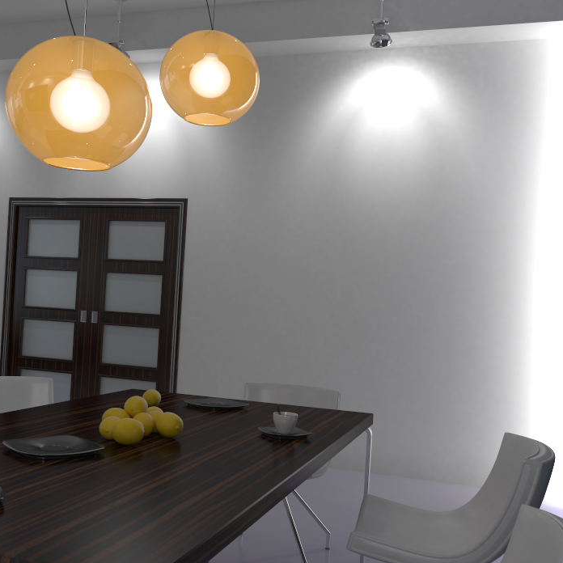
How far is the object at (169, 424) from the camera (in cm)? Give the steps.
Opposite edges: (155, 424), (183, 424)
Physical size ≈ 8.5 cm
Size in the image = 183 − 155 = 28 px
Focal length ≈ 720 px
Depth = focal length × physical size ÷ size in the image = 720 × 8.5 ÷ 28 = 218.6 cm
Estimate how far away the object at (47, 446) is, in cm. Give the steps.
Opposite edges: (3, 441), (104, 447)
Physical size ≈ 26.9 cm
Size in the image = √((104 − 3)² + (447 − 441)²) = 101 px
Depth = focal length × physical size ÷ size in the image = 720 × 26.9 ÷ 101 = 191.8 cm
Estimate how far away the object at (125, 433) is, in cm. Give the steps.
Opposite edges: (111, 431), (144, 431)
Physical size ≈ 9.5 cm
Size in the image = 144 − 111 = 33 px
Depth = focal length × physical size ÷ size in the image = 720 × 9.5 ÷ 33 = 207.3 cm
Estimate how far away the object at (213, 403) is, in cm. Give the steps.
Opposite edges: (186, 403), (249, 403)
Physical size ≈ 25.4 cm
Size in the image = 249 − 186 = 63 px
Depth = focal length × physical size ÷ size in the image = 720 × 25.4 ÷ 63 = 290.3 cm
